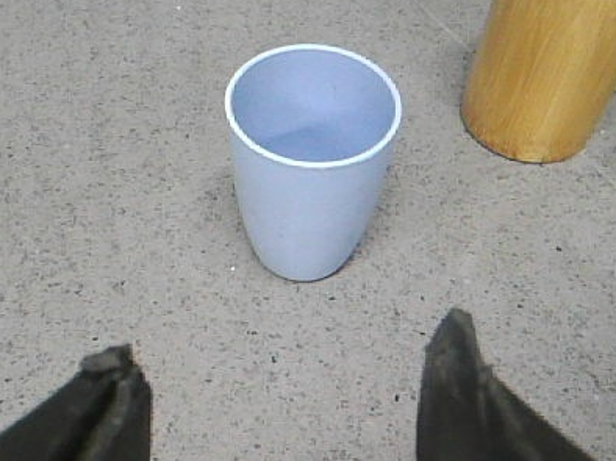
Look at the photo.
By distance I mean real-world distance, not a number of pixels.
How much distance lies between the spot at pixel (569, 47) and the spot at pixel (521, 371), point to point? Answer in a sentence.
From the spot at pixel (569, 47) to the spot at pixel (521, 371) it is 16.9 cm.

Let me know the depth of the spot at pixel (239, 402). Answer in a sentence.
The z-distance from the camera to the spot at pixel (239, 402) is 36.2 cm.

Estimate depth: the spot at pixel (266, 96). Answer in a sentence.
The scene depth at the spot at pixel (266, 96) is 36.7 cm.

How far does the camera sit from the spot at pixel (238, 133)? Answer in a sentence.
Measured from the camera, the spot at pixel (238, 133) is 32.2 cm away.

